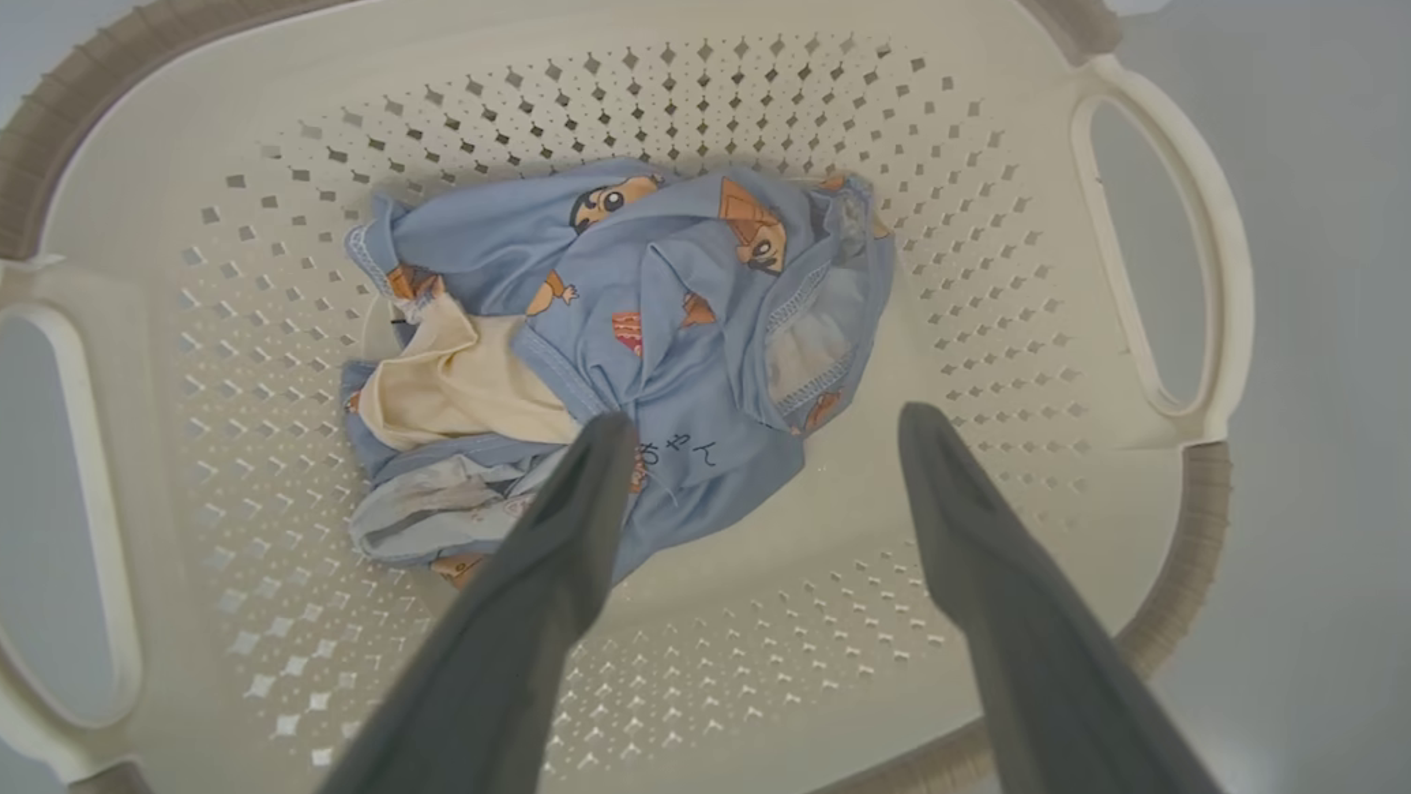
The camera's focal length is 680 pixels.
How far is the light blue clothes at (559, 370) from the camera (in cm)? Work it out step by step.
Real size ≈ 19.4 cm
Opposite edges: (340, 378), (868, 361)
Apparent size = √((868 − 340)² + (378 − 361)²) = 528 px
Depth = focal length × real size ÷ apparent size = 680 × 19.4 ÷ 528 = 25.0 cm
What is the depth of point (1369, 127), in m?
0.39
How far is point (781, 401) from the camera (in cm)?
25.3
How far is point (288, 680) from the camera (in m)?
0.18
